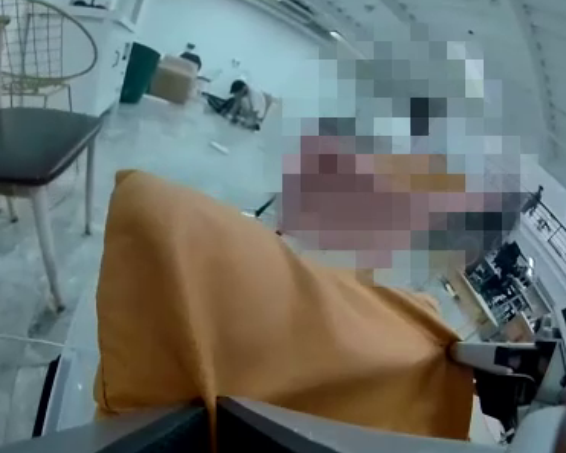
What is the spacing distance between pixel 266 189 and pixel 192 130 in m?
1.181

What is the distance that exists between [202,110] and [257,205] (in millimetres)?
2891

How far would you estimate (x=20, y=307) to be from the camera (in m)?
0.321

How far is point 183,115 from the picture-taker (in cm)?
278.6

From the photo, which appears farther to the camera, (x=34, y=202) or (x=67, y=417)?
(x=34, y=202)

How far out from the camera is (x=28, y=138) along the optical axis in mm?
284

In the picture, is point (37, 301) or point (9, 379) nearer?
point (9, 379)

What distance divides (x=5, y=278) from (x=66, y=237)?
0.839 ft

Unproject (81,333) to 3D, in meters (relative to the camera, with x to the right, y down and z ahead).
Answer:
(-0.271, 0.138, 0.211)

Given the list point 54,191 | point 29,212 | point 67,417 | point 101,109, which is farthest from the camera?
point 101,109

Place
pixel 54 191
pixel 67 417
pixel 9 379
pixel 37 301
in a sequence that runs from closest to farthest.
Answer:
pixel 67 417 < pixel 9 379 < pixel 37 301 < pixel 54 191

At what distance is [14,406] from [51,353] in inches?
6.23

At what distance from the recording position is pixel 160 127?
77.71 inches

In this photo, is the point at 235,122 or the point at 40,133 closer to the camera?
the point at 40,133

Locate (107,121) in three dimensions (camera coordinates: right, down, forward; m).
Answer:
(-1.373, -0.979, 1.550)

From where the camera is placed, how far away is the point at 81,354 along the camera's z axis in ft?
0.650

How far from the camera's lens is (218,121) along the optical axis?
3398mm

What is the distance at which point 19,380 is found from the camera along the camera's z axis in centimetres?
20.8

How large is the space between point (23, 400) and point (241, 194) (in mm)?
1531

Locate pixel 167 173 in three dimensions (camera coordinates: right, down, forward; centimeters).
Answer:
(-67.9, -35.3, 129.6)

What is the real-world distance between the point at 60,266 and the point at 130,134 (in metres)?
1.416

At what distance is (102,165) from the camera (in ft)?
3.328

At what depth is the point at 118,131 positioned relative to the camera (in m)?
1.469
